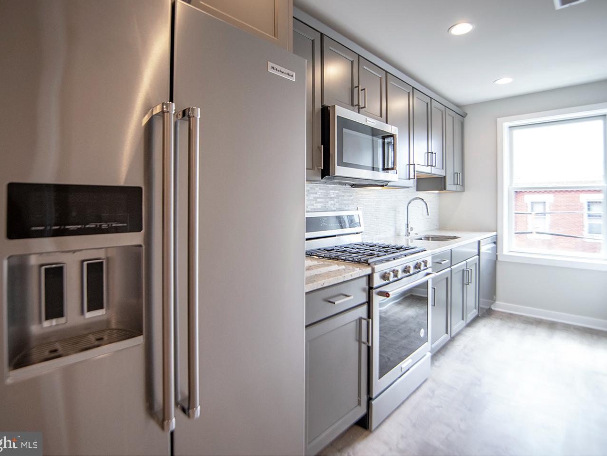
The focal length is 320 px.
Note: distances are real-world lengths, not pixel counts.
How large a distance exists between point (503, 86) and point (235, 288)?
3.70 m

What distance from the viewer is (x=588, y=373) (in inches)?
95.6

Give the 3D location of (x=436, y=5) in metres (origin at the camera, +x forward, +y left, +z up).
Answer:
(1.93, -0.81, 1.34)

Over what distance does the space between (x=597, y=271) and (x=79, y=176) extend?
4.42m

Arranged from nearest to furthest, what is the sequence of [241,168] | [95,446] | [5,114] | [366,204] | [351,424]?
[5,114], [95,446], [241,168], [351,424], [366,204]

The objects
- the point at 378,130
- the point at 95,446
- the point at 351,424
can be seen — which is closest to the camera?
the point at 95,446

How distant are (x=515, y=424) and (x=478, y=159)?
308 cm

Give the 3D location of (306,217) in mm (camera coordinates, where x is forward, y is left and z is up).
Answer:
(2178, -24, 71)

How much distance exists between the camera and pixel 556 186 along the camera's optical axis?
11.6ft

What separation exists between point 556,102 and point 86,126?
4.41 m

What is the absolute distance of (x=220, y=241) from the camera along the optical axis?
0.96 m

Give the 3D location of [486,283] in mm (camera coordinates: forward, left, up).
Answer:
(3606, -2075, -627)

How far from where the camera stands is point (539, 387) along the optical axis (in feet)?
7.38

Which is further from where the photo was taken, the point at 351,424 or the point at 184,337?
the point at 351,424

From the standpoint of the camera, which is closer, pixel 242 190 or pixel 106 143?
pixel 106 143

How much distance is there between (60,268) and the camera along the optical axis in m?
0.73

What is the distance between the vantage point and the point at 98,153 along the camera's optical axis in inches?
29.2

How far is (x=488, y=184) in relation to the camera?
3.94 metres

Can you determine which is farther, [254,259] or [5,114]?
[254,259]

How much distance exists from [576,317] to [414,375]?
2.52 meters

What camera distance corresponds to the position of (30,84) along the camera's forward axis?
66cm

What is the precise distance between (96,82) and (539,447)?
8.13 ft

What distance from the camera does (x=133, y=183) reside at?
0.79 metres
